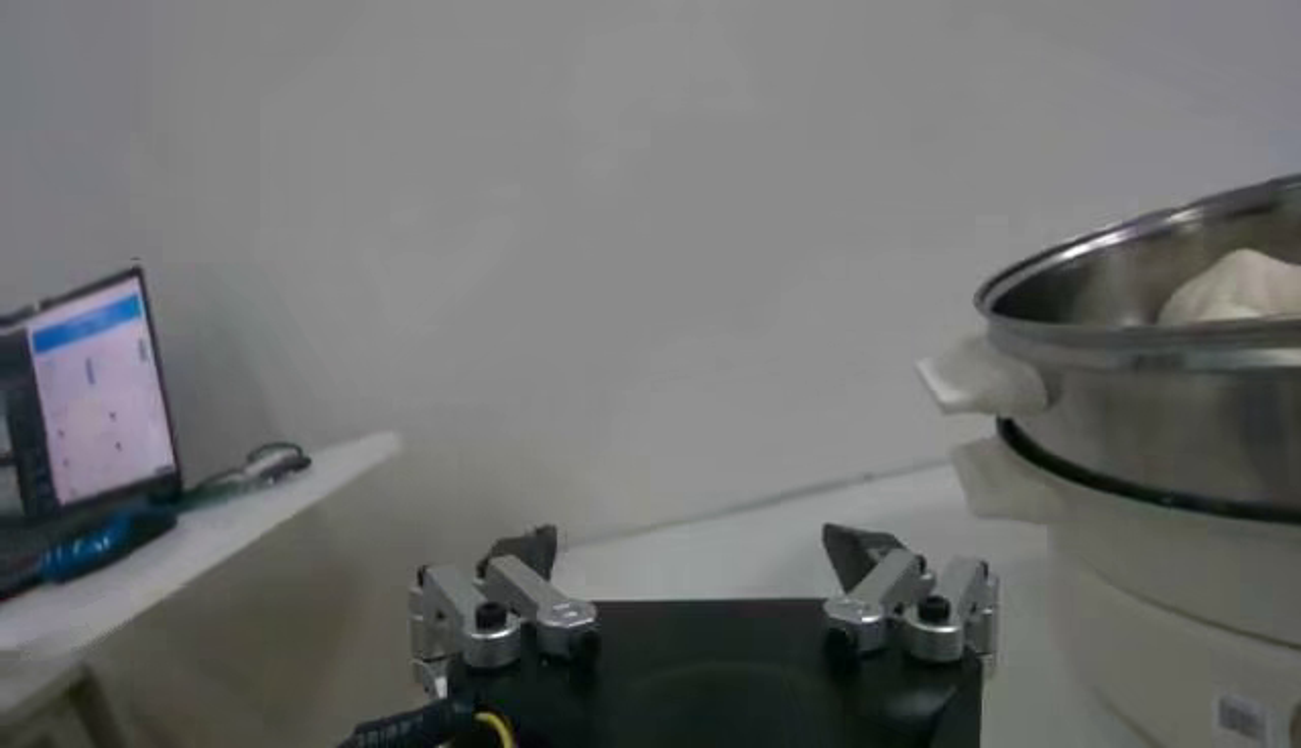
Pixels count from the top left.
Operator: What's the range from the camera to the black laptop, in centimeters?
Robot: approximately 72.3 cm
